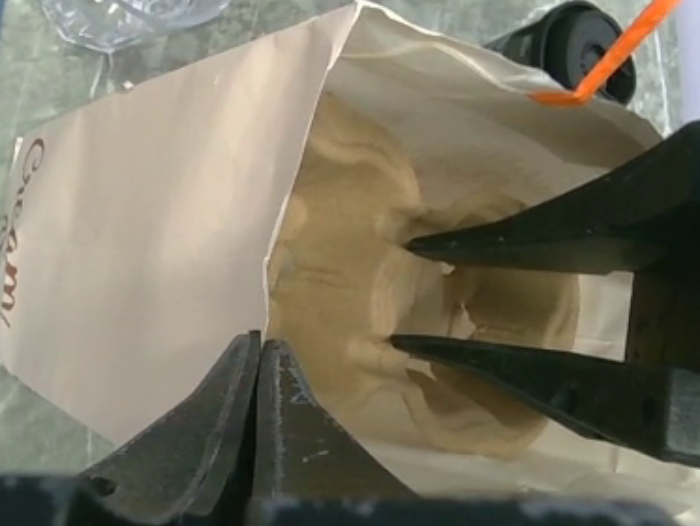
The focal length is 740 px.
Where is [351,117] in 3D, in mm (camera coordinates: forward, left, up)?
(245, 0, 48)

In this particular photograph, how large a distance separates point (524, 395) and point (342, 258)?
8.1 cm

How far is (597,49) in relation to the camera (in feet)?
1.600

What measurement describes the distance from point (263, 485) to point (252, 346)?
2.34 inches

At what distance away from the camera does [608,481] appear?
0.912 ft

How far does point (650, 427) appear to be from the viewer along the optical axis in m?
0.173

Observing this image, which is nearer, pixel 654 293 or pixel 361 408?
pixel 654 293

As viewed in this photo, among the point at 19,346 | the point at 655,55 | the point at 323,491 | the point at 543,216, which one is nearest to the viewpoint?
the point at 323,491

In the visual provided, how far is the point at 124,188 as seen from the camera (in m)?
0.221

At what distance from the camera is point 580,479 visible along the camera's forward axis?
0.278m

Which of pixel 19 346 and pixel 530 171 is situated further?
pixel 19 346

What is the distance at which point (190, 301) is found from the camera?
17.5cm

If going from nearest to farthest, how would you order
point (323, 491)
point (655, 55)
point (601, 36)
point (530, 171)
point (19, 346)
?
point (323, 491) < point (530, 171) < point (19, 346) < point (601, 36) < point (655, 55)

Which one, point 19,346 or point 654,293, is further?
point 19,346

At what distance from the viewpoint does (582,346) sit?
1.072ft

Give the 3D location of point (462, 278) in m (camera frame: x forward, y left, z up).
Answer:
(0.318, -0.047, -0.007)

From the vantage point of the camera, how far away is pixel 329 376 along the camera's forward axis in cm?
26.1

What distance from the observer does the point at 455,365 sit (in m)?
0.246

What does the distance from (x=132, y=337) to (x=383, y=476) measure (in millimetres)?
134

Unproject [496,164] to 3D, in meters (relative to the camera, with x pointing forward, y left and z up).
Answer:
(0.263, -0.051, 0.034)

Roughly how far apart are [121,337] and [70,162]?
0.094 metres

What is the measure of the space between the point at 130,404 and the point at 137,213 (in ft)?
0.182

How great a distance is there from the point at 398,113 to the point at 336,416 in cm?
10.7
